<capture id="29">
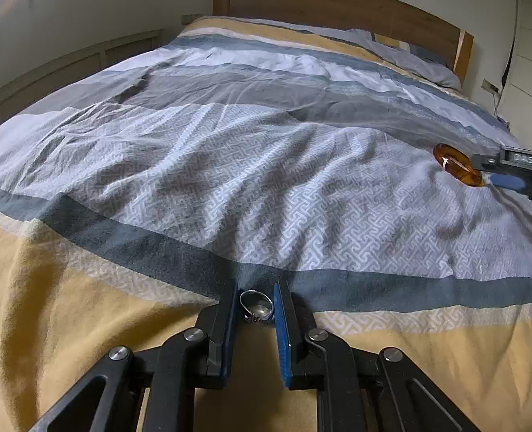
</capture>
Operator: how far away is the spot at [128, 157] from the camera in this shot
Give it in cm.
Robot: around 15.8 cm
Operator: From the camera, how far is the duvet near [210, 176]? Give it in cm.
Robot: around 15.5 cm
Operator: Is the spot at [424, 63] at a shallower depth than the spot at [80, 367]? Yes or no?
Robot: no
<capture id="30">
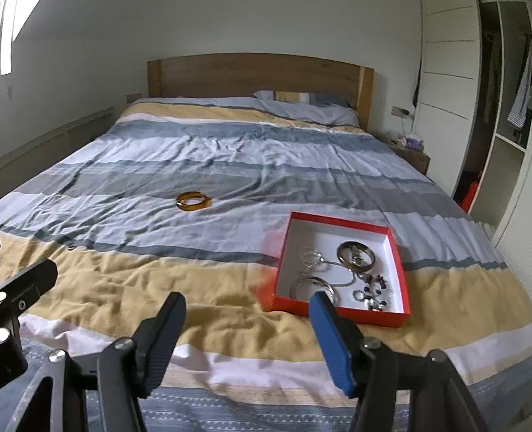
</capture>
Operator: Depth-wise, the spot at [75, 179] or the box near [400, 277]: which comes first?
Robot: the box near [400, 277]
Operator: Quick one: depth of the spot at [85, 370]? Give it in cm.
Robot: around 5.4 cm
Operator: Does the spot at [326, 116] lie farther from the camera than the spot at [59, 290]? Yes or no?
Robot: yes
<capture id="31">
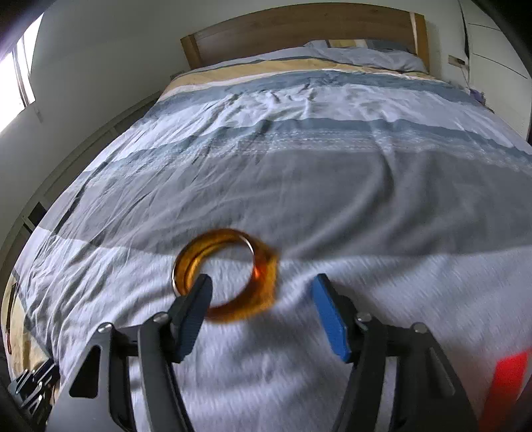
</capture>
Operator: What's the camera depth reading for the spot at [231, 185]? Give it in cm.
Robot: around 21.7 cm
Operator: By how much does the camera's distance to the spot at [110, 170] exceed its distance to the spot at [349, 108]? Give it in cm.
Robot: around 6.7 cm
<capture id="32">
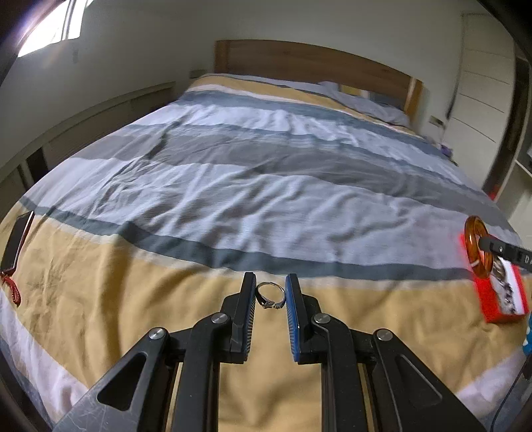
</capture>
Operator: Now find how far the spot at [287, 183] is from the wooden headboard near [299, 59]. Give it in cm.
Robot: around 160.5 cm
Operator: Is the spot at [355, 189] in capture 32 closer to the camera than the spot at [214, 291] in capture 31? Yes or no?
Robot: no
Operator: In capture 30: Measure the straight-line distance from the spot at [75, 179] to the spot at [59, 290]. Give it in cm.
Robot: around 52.7 cm
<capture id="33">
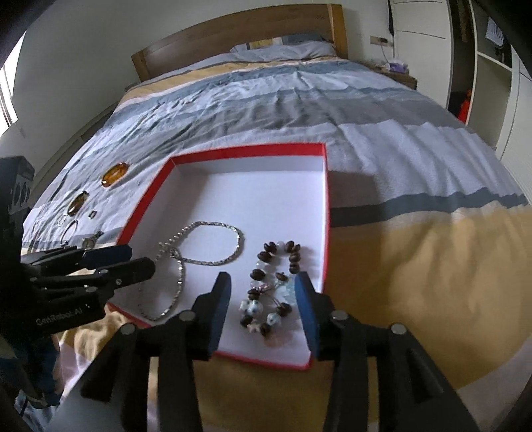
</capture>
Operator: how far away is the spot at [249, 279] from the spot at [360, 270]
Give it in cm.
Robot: around 9.4 cm
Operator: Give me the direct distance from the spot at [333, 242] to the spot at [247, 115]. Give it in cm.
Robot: around 33.7 cm
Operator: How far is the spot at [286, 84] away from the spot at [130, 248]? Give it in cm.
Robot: around 62.7 cm
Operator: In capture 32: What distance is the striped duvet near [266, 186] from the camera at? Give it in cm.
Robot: around 32.3 cm
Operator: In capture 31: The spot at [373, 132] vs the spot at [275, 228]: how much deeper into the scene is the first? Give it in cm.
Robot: around 8.2 cm
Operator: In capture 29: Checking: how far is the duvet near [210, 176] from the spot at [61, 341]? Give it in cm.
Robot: around 13.0 cm
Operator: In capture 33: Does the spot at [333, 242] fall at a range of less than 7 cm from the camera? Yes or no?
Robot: no
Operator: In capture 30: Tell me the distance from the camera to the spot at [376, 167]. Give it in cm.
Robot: around 87.6 cm
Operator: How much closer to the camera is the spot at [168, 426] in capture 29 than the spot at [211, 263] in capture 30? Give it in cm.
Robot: 35.3 cm
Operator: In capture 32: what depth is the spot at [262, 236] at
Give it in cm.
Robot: around 24.3 cm
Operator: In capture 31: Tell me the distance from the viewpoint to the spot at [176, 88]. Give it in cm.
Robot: around 92.9 cm
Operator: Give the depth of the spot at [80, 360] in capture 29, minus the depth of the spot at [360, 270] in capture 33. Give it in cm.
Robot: -8.2 cm
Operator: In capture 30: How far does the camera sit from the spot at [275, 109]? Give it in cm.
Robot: around 157.0 cm
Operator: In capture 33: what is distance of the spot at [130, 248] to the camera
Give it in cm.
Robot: around 17.9 cm
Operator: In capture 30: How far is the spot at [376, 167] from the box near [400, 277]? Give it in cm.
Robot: around 63.7 cm
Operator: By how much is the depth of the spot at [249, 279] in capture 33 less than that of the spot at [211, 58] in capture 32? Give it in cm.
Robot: 116.0 cm
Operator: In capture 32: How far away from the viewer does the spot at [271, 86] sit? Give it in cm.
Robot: around 114.3 cm
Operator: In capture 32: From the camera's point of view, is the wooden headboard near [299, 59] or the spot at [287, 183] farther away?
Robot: the wooden headboard near [299, 59]
